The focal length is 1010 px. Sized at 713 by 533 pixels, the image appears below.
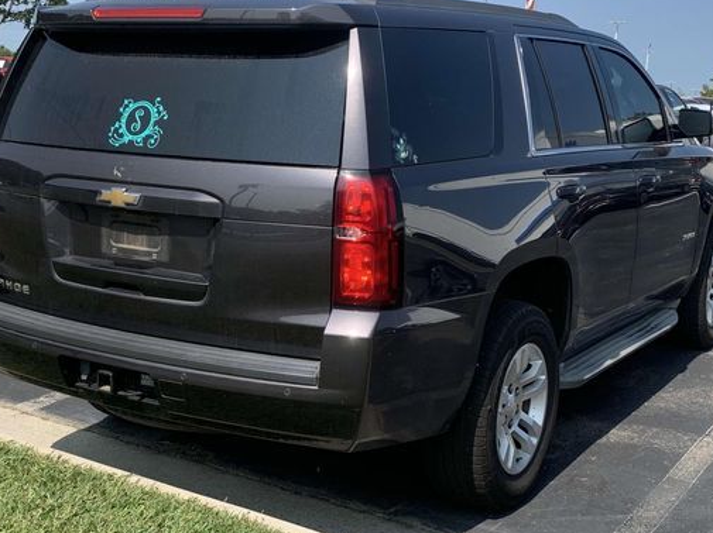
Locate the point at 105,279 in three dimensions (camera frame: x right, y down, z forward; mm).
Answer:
(-900, 48, 3594)

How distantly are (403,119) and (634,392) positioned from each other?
2.88m

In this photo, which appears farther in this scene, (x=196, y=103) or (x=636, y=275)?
(x=636, y=275)

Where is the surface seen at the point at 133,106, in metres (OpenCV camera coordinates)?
(-0.80, -0.58, 3.61)

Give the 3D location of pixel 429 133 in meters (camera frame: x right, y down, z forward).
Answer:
(0.26, -0.47, 3.54)

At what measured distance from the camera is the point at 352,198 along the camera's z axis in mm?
3175

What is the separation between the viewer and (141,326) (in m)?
3.56

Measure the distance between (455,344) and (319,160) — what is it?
2.62ft

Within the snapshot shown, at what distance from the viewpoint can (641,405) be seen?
17.8 feet

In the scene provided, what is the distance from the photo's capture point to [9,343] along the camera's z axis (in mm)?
3805

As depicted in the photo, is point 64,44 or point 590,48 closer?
point 64,44

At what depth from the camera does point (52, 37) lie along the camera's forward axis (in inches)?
154

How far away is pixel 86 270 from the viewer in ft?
11.9

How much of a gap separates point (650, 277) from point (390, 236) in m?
2.54

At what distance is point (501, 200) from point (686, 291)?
274cm

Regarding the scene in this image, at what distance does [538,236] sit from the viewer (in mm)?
3992

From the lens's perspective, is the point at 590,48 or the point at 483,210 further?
the point at 590,48

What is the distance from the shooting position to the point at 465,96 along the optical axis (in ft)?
12.5

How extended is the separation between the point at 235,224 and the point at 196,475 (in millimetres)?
1389

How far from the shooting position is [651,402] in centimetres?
546

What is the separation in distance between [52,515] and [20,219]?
3.62 ft
